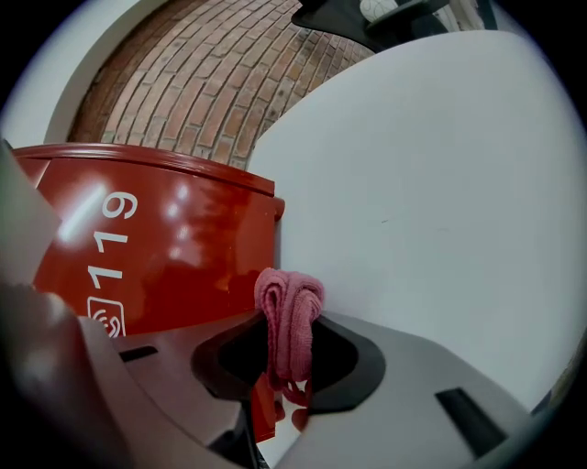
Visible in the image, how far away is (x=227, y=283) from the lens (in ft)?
0.364

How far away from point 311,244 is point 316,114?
7.23 inches

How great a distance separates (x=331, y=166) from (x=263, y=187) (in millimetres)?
78

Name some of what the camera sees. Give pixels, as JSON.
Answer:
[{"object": "pink cloth", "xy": [291, 312]}]

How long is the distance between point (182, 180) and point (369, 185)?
6.34 inches

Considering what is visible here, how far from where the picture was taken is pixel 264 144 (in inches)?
12.89

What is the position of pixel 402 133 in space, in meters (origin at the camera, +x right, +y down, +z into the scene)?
(0.079, -0.076, 0.068)

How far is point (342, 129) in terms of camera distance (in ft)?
0.378

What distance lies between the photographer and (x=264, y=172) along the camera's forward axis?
11.00 inches

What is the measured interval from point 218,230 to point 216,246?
1.5 centimetres

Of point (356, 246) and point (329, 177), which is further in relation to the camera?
point (329, 177)

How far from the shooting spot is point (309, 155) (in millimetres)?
157

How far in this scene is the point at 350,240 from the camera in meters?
0.102

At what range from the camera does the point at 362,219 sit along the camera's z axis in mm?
95

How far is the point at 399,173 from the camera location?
0.240ft

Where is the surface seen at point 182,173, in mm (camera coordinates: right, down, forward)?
(-105, -64, 105)

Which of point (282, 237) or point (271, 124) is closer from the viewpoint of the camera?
point (282, 237)
